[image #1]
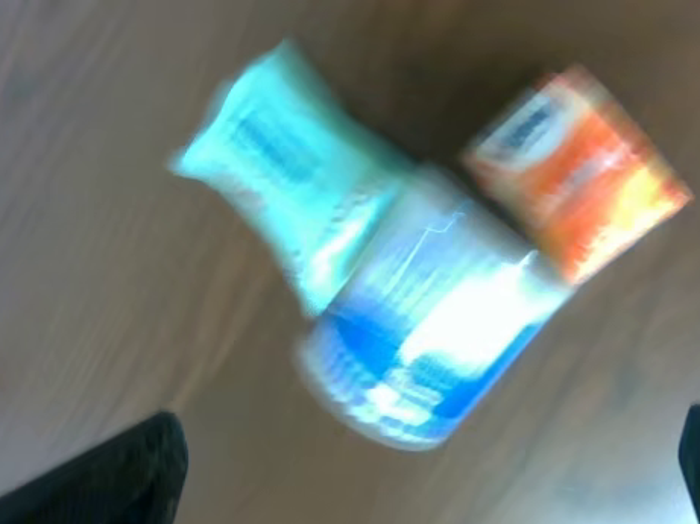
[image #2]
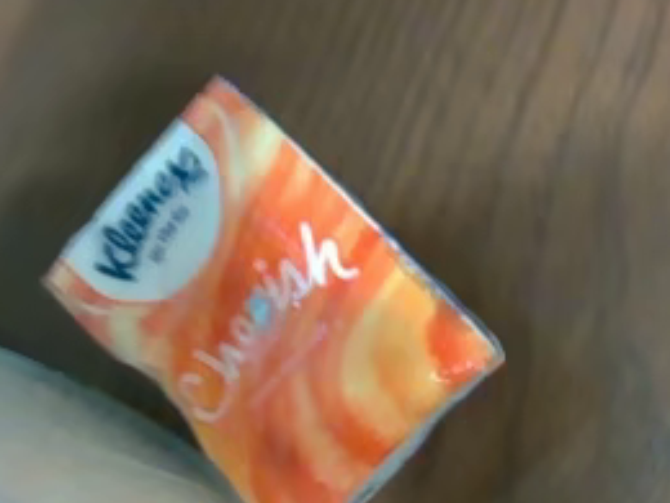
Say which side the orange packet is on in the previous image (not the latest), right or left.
right
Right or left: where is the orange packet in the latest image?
left
